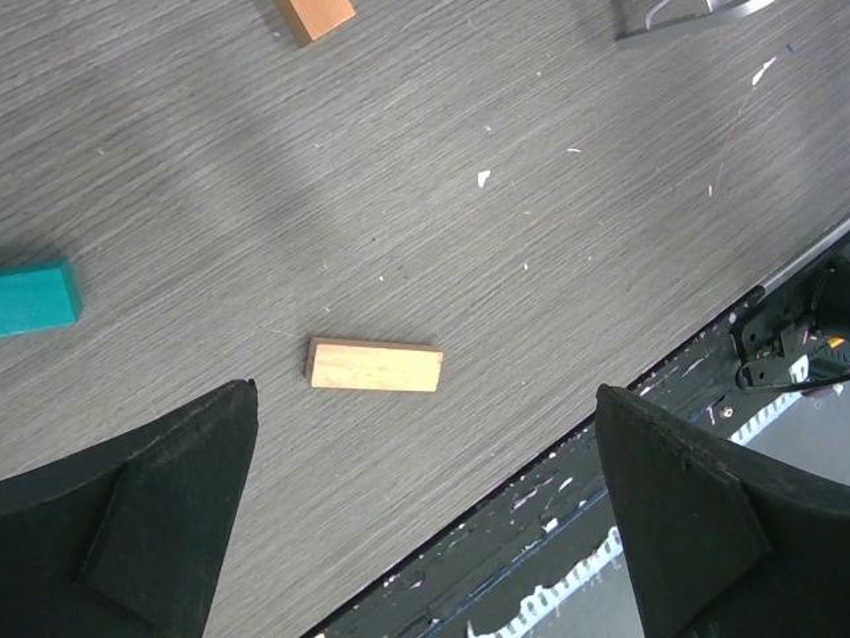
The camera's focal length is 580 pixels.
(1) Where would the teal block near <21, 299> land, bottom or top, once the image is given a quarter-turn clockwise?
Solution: top
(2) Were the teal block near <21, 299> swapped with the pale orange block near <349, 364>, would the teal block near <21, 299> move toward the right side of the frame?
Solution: yes
